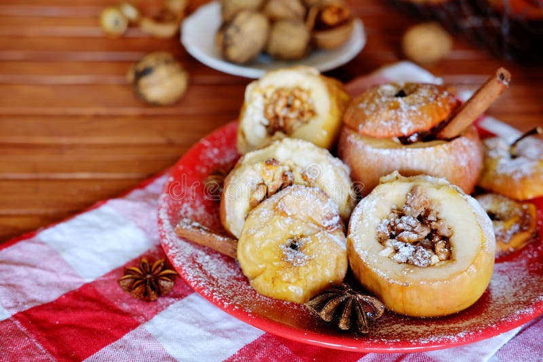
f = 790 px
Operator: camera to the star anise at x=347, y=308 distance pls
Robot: 35.2 centimeters
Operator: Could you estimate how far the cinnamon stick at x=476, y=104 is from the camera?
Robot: 39.1 centimeters
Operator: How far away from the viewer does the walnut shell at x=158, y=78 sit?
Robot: 55.2 centimeters
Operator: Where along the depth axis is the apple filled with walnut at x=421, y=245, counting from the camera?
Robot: 36.4 centimeters
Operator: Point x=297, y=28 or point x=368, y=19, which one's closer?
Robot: point x=297, y=28
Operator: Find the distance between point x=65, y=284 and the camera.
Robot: 40.3 centimeters
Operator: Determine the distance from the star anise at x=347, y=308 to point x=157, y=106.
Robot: 27.3 centimeters
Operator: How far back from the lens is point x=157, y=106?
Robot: 57.2 centimeters
